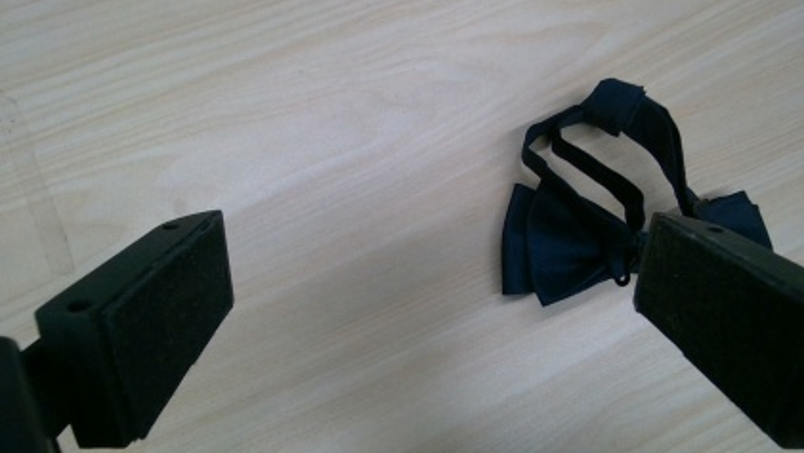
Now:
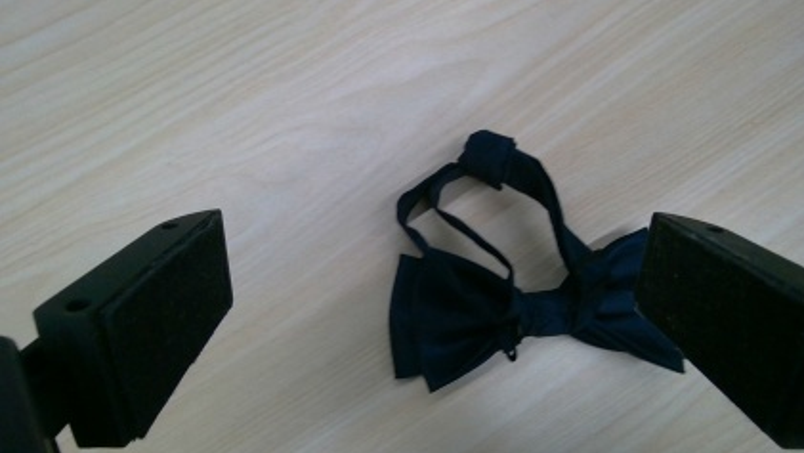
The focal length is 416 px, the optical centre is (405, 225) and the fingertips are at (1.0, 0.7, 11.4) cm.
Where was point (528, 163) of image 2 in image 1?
[656, 111]
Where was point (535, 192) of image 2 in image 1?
[654, 142]
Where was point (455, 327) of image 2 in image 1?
[568, 253]
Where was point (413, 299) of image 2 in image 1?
[527, 225]
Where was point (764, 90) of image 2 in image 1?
out of view
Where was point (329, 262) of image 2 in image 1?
[447, 183]
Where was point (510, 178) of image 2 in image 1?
[633, 125]
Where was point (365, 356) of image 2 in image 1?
[475, 272]
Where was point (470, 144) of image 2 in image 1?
[599, 89]
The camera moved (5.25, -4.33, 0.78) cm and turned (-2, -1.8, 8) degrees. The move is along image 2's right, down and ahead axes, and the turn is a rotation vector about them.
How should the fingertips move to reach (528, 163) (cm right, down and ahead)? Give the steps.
Same point in image 1: (656, 111)
Lens distortion: small
With the camera's turn undone = (656, 111) rotated by (2, 1.8, -8) degrees = (657, 57)
Shift in x = 657 - 528 = 129 px
Pixels from centre = 657 - 405 = 252 px
Depth = (focal length * move right - pixels from centre * move ahead) / shift = (416 * 5.25 - 252 * 0.78) / 129 = (2184 - 196.56) / 129 = 1987.44 / 129 = 15.4 cm
Right of the camera = (x - centre x) * depth / focal length = (528 - 405) * 15.4 / 416 = 4.6 cm
Down from the camera = (y - centre y) * depth / focal length = (163 - 225) * 15.4 / 416 = -2.3 cm
Offset = (right, down, depth) - fingertips = (4.6, -2.3, 15.4) - (1.0, 0.7, 11.4) = (3.6, -3.0, 4.0) cm
Between the fingers? no
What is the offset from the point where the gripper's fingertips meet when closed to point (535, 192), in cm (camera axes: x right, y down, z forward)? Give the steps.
Same point in image 1: (654, 142)
Lens distortion: small
With the camera's turn undone = (654, 142) rotated by (2, 1.8, -8) degrees = (659, 89)
Shift in x = 659 - 535 = 124 px
Pixels from centre = 659 - 405 = 254 px
Depth = (focal length * move right - pixels from centre * move ahead) / shift = (416 * 5.25 - 254 * 0.78) / 124 = (2184 - 198.12) / 124 = 1985.88 / 124 = 16.0 cm
Right of the camera = (x - centre x) * depth / focal length = (535 - 405) * 16.0 / 416 = 5.0 cm
Down from the camera = (y - centre y) * depth / focal length = (192 - 225) * 16.0 / 416 = -1.3 cm
Offset = (right, down, depth) - fingertips = (5.0, -1.3, 16.0) - (1.0, 0.7, 11.4) = (4.0, -2.0, 4.6) cm
Between the fingers? no
